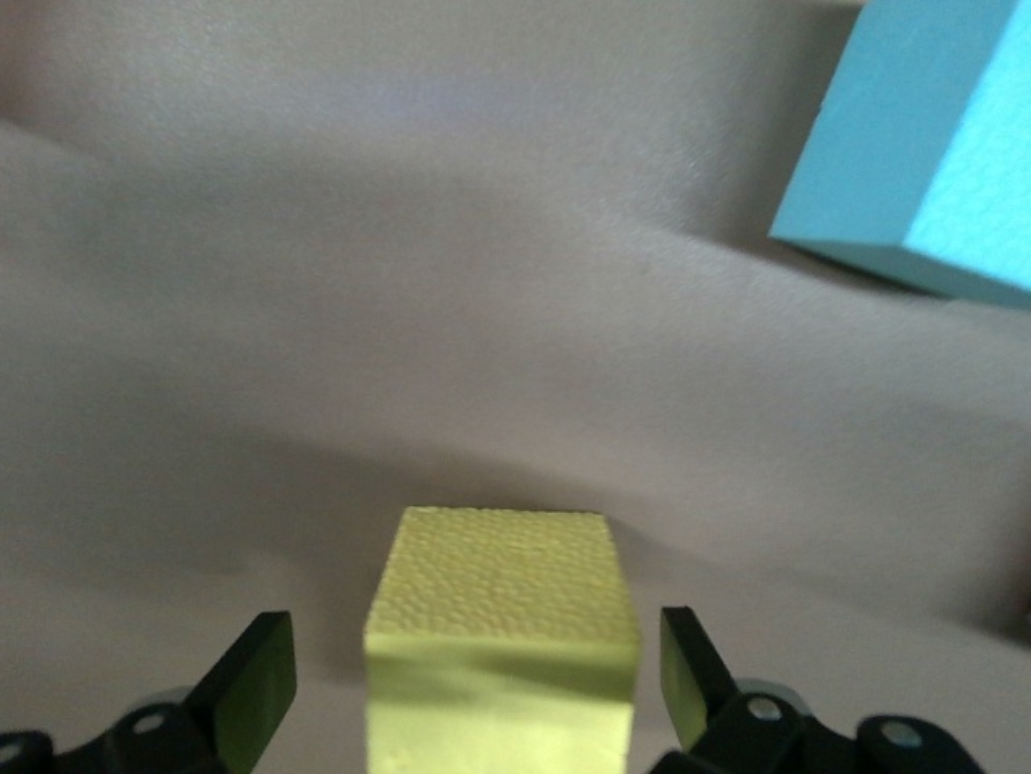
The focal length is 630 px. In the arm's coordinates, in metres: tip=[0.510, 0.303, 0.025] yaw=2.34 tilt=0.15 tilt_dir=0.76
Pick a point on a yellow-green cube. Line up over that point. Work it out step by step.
Yellow-green cube: pixel (503, 637)
Where the gripper would land: (478, 616)
Error right in the image ≈ 0.008 m
Error up in the image ≈ 0.015 m (as if seen from straight overhead; perspective puts the point's pixel below the landing spot)
Image right, in the arm's axes = (cos(yaw), sin(yaw)) = (cos(2.34), sin(2.34)) = (-0.696, 0.718)
Image up, in the arm's axes = (-sin(yaw), cos(yaw)) = (-0.718, -0.696)
Move = error right · image right + error up · image up = 0.008 · (-0.696, 0.718) + 0.015 · (-0.718, -0.696) = (-0.016, -0.005) m
Target = tip + move = (0.510, 0.303) + (-0.016, -0.005) = (0.494, 0.298) m
Length of the move = √((-0.016)² + (-0.005)²) = 0.017 m
Lined up already (within 0.02 m)? 0.017 < 0.02, so yes
